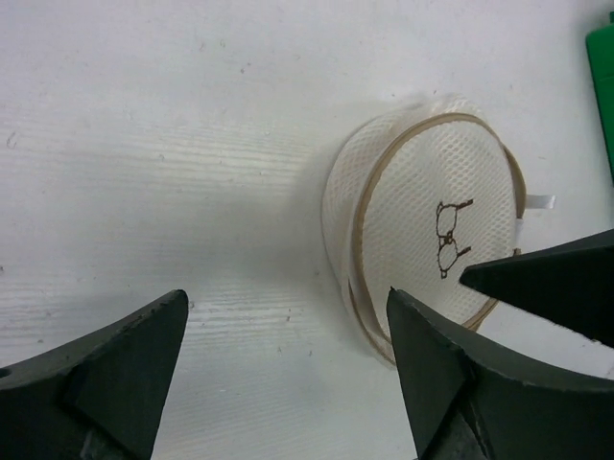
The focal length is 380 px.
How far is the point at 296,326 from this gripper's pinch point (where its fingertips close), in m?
0.111

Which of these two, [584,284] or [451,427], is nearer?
[451,427]

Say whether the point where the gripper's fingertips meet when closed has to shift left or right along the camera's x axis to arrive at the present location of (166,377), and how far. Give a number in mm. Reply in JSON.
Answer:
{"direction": "left", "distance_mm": 41}

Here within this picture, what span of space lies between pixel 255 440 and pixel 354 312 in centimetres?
10.6

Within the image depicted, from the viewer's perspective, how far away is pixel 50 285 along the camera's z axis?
18.3cm

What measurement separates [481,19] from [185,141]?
0.920 feet

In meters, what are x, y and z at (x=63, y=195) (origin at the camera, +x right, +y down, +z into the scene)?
(-0.124, -0.019, 0.185)

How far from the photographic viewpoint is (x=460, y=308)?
272 mm

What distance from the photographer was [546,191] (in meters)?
0.384

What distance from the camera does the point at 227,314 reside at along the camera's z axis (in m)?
0.228

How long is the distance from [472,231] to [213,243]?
0.177 meters

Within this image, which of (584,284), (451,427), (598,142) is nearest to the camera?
(451,427)

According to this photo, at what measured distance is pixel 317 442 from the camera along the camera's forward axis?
0.870ft

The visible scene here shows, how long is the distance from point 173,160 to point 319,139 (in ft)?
0.317

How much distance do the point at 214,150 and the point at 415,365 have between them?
0.540 feet

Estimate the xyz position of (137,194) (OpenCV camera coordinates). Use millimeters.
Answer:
(-95, -21, 201)

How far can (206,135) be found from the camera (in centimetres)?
21.7

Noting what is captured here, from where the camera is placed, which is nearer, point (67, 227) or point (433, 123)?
point (67, 227)

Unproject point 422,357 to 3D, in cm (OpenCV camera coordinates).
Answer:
(3.1, 3.6, 10.7)

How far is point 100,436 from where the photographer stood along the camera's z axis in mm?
83

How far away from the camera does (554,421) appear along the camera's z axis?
0.172ft

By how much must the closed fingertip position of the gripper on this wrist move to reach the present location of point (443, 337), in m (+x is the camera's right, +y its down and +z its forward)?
(0.041, 0.002, -0.054)

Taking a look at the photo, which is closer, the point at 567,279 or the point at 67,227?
the point at 567,279

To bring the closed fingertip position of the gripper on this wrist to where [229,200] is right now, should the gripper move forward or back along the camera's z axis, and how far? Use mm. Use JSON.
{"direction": "forward", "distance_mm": 77}

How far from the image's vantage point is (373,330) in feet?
0.779

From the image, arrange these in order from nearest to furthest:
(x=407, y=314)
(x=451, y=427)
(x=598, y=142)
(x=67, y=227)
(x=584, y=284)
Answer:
(x=451, y=427)
(x=407, y=314)
(x=584, y=284)
(x=67, y=227)
(x=598, y=142)

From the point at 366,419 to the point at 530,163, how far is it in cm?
28.6
